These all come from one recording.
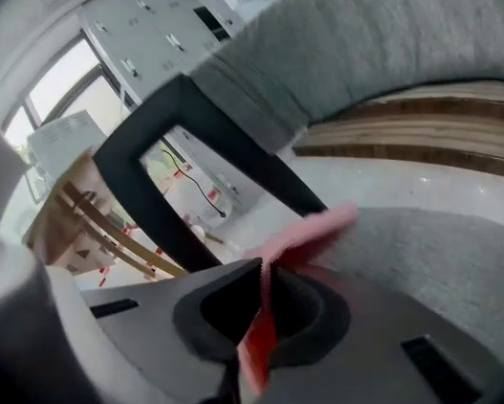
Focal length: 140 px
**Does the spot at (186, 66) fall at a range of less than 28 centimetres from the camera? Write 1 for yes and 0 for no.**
0

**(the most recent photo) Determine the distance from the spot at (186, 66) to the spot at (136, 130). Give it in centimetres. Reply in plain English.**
A string stretched from the spot at (186, 66) to the spot at (136, 130) would measure 88.3 centimetres.

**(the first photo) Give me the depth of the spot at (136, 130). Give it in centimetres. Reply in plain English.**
The range from the camera to the spot at (136, 130) is 9.9 centimetres.

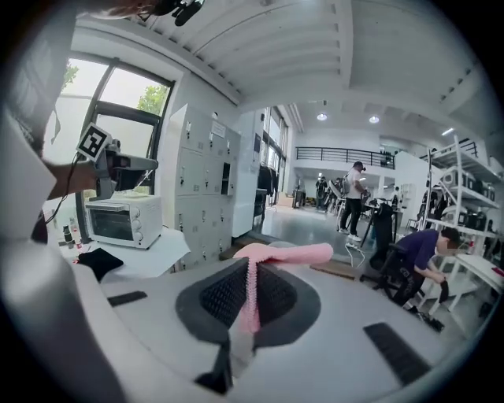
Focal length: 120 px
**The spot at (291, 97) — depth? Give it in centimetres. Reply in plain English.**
The range from the camera to the spot at (291, 97) is 149.9 centimetres.

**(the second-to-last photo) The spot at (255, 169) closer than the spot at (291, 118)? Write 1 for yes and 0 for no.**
0

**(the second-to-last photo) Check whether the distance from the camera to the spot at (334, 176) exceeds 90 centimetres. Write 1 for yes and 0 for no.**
0

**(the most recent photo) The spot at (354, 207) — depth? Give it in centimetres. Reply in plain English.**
The camera sees the spot at (354, 207) at a depth of 201.4 centimetres.

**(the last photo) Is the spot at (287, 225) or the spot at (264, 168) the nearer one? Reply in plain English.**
When the spot at (287, 225) and the spot at (264, 168) are compared by distance to the camera, the closer is the spot at (287, 225).

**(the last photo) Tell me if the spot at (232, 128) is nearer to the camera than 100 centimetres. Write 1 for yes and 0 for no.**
0

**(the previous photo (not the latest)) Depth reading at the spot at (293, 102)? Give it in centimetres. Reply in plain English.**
The distance from the camera to the spot at (293, 102) comes out to 10.7 centimetres.

